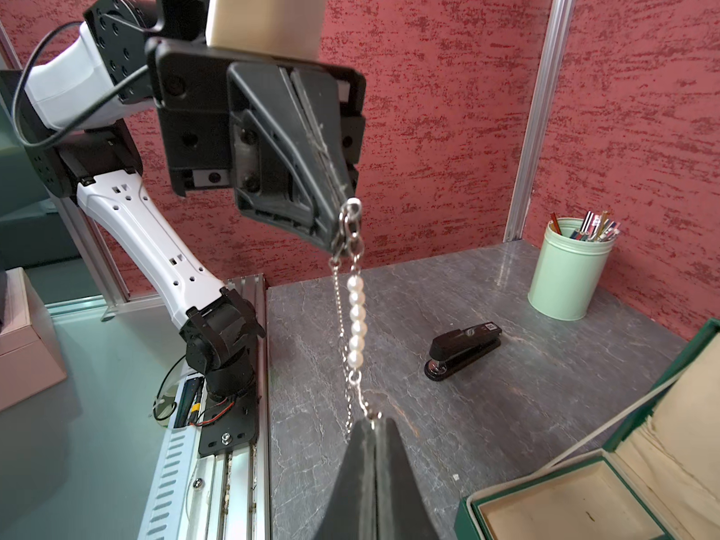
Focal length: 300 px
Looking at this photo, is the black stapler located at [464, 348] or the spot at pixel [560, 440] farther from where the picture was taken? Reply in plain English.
Ranking the black stapler located at [464, 348] and the spot at pixel [560, 440] by depth, the farther comes out as the black stapler located at [464, 348].
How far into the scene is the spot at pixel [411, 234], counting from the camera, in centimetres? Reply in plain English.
From where the picture was taken, the spot at pixel [411, 234] is about 81.6 centimetres away.
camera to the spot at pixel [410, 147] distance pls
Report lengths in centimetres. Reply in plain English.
Measured from the camera, the spot at pixel [410, 147] is 70.5 centimetres away.
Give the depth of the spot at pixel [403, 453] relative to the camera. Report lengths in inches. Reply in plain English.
The range from the camera to the spot at pixel [403, 453] is 3.1 inches.
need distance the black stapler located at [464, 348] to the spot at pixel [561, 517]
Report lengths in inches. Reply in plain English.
From the black stapler located at [464, 348] to the spot at pixel [561, 517] it is 8.6 inches.
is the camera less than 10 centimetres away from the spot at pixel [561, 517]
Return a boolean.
False
